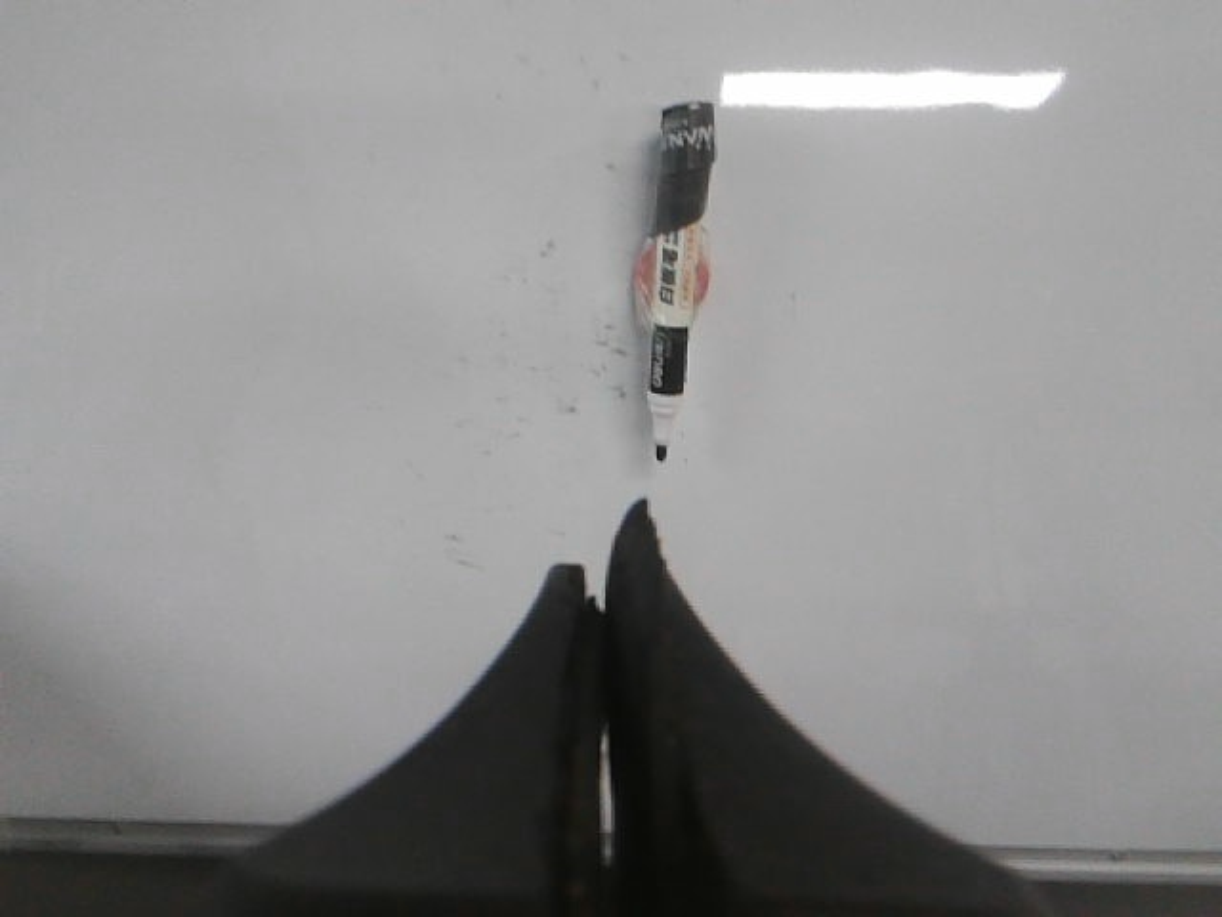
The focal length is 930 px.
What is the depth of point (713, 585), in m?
0.424
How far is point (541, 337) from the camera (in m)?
0.391
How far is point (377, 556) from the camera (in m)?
0.425
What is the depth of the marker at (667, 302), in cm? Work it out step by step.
True size ≈ 12.1 cm
Edge pixels: (651, 417), (697, 101)
Apparent size = √((697 - 651)² + (417 - 101)²) = 319 px
Depth = focal length · true size / apparent size = 930 · 12.1 / 319 = 35.3 cm
